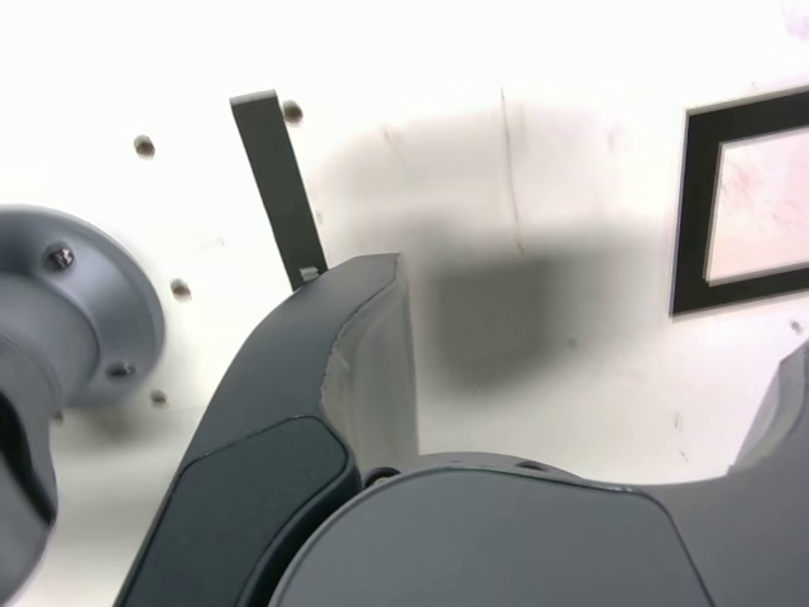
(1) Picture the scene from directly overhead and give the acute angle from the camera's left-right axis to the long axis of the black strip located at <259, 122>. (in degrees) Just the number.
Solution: 79
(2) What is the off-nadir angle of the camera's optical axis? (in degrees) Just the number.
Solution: 28
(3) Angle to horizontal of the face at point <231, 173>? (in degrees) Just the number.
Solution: 0
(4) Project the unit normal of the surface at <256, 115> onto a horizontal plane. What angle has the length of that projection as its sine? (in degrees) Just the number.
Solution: 0
